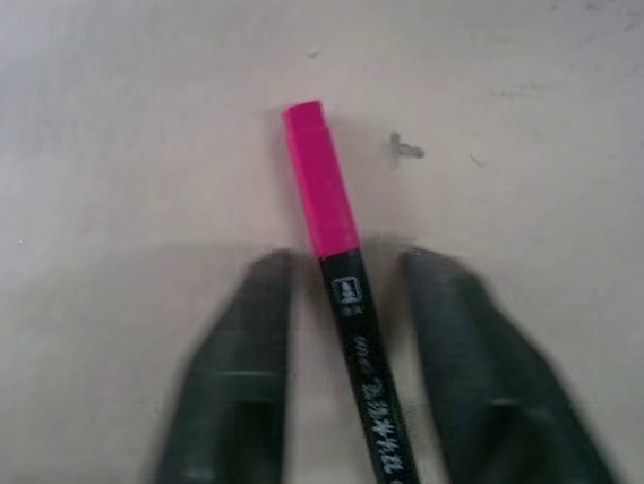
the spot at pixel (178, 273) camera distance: 10.0 cm
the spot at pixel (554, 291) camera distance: 10.0 cm
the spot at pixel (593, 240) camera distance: 10.0 cm
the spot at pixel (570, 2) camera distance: 9.8 cm
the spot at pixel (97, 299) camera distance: 10.0 cm
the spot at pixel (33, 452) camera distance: 10.3 cm
